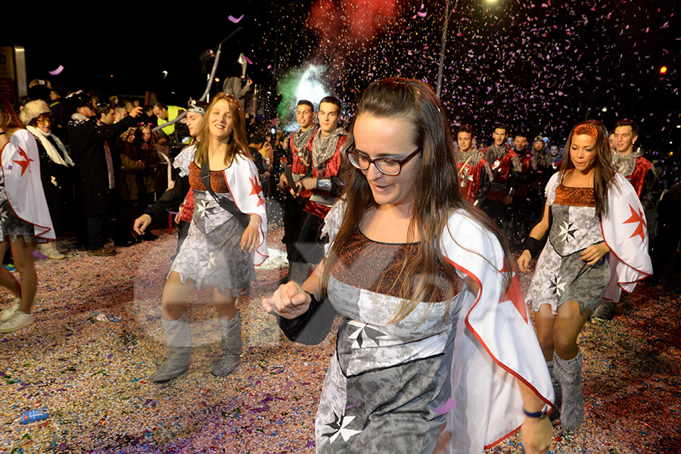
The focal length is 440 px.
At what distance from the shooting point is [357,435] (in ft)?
4.95

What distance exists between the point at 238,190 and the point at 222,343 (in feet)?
4.48

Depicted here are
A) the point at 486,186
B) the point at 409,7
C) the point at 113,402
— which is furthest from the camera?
the point at 409,7

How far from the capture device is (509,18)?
40.4 ft

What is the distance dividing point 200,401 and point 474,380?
240 centimetres

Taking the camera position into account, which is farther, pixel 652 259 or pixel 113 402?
pixel 652 259

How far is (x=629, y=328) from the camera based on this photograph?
18.2ft

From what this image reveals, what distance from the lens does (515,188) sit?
8758 millimetres

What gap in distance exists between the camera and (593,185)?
10.2 ft

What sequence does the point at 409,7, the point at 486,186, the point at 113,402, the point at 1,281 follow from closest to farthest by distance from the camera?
1. the point at 113,402
2. the point at 1,281
3. the point at 486,186
4. the point at 409,7

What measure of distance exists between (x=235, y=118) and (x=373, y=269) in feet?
7.68

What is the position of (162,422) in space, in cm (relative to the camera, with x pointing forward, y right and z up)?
(302, -122, -134)

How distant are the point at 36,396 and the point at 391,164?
3.28 meters

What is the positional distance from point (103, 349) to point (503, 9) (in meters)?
12.7

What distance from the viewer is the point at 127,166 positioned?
290 inches

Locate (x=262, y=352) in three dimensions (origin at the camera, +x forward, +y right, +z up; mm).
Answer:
(4203, -737, -1189)

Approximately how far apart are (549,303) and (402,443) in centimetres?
221

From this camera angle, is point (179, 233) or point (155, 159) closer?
point (179, 233)

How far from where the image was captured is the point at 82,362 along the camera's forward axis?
12.3 feet

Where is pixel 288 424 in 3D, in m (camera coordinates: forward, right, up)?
(3.11, -0.36, -1.38)

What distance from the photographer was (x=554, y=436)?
3195 millimetres

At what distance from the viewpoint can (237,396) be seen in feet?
11.2

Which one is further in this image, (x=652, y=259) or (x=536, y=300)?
(x=652, y=259)
